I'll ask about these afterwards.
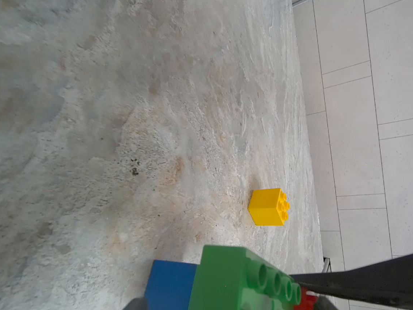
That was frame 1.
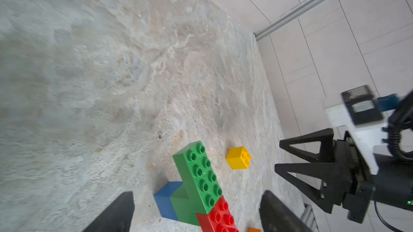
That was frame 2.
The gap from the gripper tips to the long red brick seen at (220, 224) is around 4.0 inches.
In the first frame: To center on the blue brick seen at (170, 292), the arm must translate left.
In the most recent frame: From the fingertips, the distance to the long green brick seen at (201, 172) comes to 2.9 inches.
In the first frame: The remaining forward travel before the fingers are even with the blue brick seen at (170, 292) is 1.4 inches.
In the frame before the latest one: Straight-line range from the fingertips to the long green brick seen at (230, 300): 0.8 inches.
